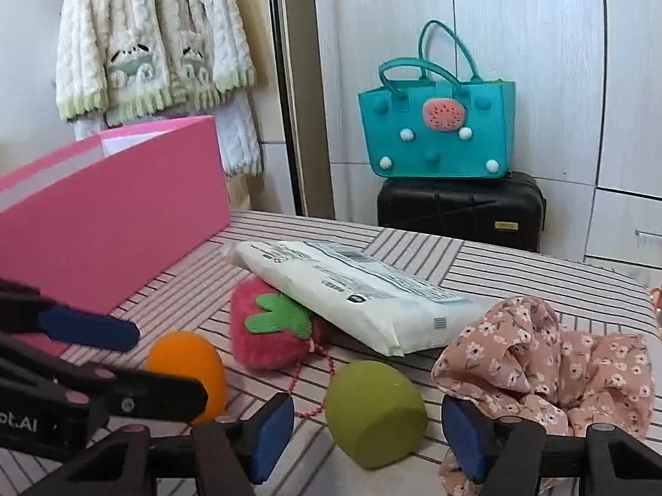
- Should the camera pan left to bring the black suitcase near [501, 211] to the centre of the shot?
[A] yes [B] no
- [B] no
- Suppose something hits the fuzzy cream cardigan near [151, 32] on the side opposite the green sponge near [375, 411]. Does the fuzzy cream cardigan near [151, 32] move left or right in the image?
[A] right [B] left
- [A] right
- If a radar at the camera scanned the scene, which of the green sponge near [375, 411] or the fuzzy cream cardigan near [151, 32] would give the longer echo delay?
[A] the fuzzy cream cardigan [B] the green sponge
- [A] the fuzzy cream cardigan
